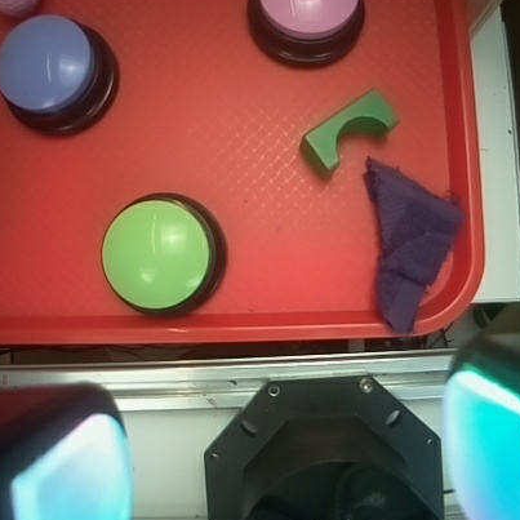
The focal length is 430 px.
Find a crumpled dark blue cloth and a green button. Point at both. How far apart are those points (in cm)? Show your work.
Crumpled dark blue cloth: pixel (412, 244), depth ≈ 28.8 cm
Green button: pixel (159, 253), depth ≈ 27.1 cm
Offset in the image plane ≈ 16.6 cm
Depth offset = 28.8 - 27.1 = 1.7 cm
Total distance = √(offset in the image plane² + depth offset²) = √(16.6² + 1.7²) = 16.7 cm
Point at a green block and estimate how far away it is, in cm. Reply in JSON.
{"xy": [340, 124], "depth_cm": 28.2}
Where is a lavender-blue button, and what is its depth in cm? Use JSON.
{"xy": [45, 62], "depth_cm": 27.8}
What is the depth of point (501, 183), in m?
0.32
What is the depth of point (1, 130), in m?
0.31
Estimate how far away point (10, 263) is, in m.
0.30
